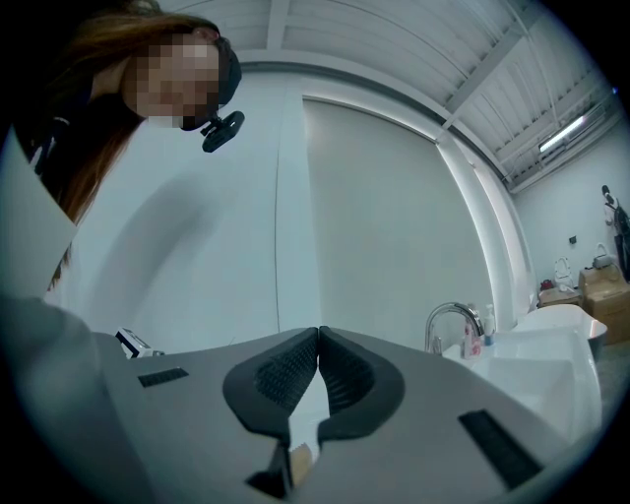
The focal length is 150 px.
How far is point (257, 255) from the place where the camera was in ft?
1.040

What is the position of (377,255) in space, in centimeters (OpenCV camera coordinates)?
(26.6, 1.1, 62.0)

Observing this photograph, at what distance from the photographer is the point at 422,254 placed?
691 mm

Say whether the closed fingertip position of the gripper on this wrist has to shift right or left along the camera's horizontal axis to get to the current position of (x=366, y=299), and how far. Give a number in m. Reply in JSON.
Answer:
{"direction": "right", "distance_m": 0.204}

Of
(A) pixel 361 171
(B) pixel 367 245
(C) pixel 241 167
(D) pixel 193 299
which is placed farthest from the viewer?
(A) pixel 361 171

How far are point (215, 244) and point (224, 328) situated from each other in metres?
0.186

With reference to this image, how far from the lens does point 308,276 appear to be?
32.5cm

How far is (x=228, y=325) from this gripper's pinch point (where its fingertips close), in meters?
0.253

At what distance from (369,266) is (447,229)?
2.420ft

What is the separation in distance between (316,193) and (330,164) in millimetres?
222

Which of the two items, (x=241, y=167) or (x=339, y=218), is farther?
(x=339, y=218)

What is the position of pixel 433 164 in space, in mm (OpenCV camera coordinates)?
(1092, -823, 1052)

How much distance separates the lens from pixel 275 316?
0.945 feet

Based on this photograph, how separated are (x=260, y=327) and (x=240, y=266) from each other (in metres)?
0.136

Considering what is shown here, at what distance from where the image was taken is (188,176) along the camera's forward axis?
1.099 ft

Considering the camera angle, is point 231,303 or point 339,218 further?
point 339,218

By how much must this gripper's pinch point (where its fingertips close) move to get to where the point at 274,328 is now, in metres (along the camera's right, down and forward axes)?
(-0.080, 0.102, 0.174)

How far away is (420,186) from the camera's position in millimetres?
868

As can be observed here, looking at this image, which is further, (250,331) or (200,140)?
(200,140)

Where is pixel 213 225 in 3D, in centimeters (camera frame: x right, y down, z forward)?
(-24.9, -6.5, 31.4)

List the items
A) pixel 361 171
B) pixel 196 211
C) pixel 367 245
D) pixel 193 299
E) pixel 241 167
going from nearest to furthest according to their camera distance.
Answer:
1. pixel 193 299
2. pixel 196 211
3. pixel 241 167
4. pixel 367 245
5. pixel 361 171

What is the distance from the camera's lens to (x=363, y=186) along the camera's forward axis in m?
0.720

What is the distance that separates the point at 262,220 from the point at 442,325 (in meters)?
0.963

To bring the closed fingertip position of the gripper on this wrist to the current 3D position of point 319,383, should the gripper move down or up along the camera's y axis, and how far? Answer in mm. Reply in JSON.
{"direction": "down", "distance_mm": 228}

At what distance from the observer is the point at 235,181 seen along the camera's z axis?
1.178ft

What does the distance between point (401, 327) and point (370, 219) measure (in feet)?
1.664

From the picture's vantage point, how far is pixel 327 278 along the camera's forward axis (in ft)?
1.779
